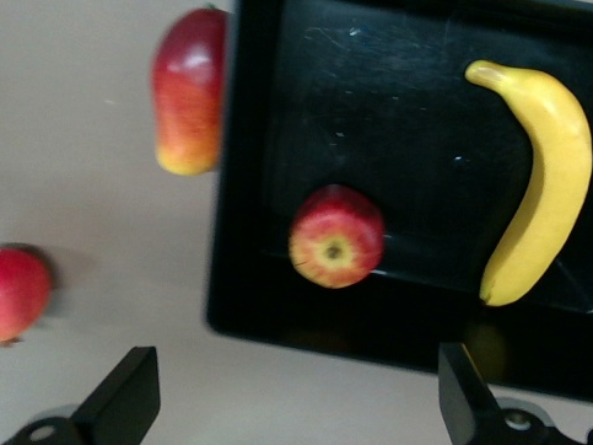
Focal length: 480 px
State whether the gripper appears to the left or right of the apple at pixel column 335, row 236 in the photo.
Left
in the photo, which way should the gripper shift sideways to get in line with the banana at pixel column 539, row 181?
Right
